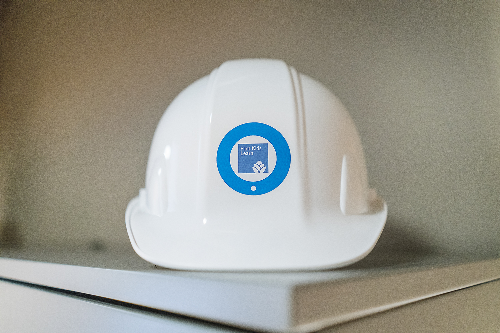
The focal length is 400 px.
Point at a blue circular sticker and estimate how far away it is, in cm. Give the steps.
Pixel: (253, 158)
Edge pixels: (217, 164), (289, 152)
Apparent span = √((289 − 217)² + (164 − 152)²) = 73 px
Actual span ≈ 6.3 cm
Depth = focal length × actual span / apparent span = 400 × 6.3 / 73 = 34.5 cm
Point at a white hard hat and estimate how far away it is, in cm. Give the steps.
Pixel: (255, 177)
Edge pixels: (139, 191), (365, 171)
Apparent span = √((365 − 139)² + (191 − 171)²) = 227 px
Actual span ≈ 19.9 cm
Depth = focal length × actual span / apparent span = 400 × 19.9 / 227 = 35.1 cm
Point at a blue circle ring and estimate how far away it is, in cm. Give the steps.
Pixel: (275, 172)
Edge pixels: (217, 162), (290, 154)
Apparent span = √((290 − 217)² + (162 − 154)²) = 73 px
Actual span ≈ 6.3 cm
Depth = focal length × actual span / apparent span = 400 × 6.3 / 73 = 34.5 cm
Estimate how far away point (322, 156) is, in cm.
35.0
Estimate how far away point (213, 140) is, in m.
0.351
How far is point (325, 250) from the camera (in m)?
0.320
